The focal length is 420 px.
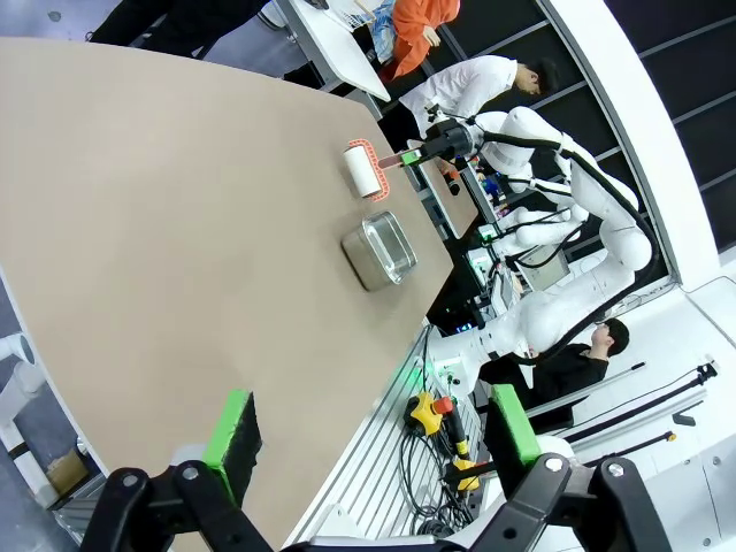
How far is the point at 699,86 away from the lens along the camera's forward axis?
325.3 cm

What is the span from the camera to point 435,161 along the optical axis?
2443 millimetres

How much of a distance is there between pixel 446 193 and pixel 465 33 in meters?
2.87

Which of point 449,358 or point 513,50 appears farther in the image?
point 513,50

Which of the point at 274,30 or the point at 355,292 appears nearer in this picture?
the point at 355,292

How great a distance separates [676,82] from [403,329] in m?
4.84

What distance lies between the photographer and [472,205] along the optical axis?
293.5cm

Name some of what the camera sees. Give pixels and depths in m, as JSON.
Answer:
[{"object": "table", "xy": [174, 230], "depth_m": 0.404}]

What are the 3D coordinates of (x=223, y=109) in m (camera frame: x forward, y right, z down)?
(0.569, -0.214, -0.260)

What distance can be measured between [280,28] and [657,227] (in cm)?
467.2

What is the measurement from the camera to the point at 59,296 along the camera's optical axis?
0.27 meters

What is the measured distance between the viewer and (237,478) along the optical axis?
0.11 m

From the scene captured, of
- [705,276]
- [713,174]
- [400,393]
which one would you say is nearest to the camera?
[400,393]

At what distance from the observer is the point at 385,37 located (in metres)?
1.78

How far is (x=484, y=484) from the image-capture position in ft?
3.58

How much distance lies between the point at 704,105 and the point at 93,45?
17.682 ft

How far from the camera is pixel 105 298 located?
1.000ft

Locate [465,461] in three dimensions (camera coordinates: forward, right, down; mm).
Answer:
(1006, 259, 469)
